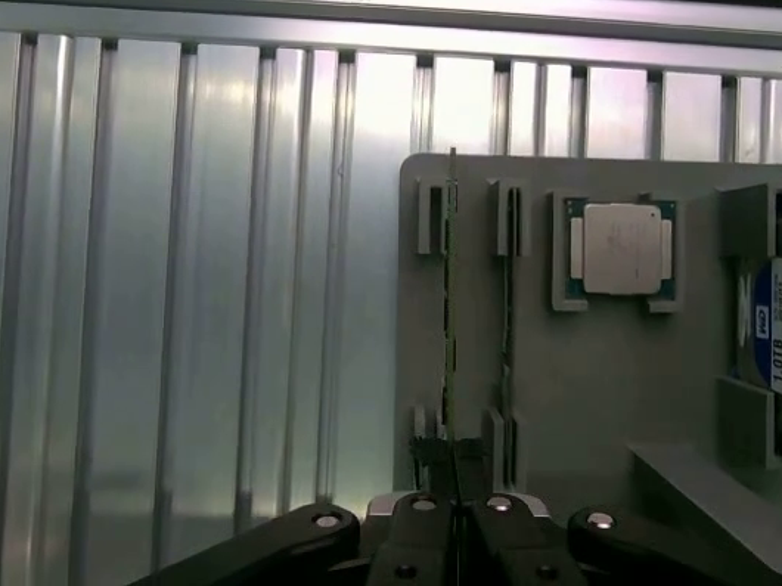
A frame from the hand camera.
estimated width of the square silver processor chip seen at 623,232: 3.8 cm
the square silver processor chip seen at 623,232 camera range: 27.5 cm
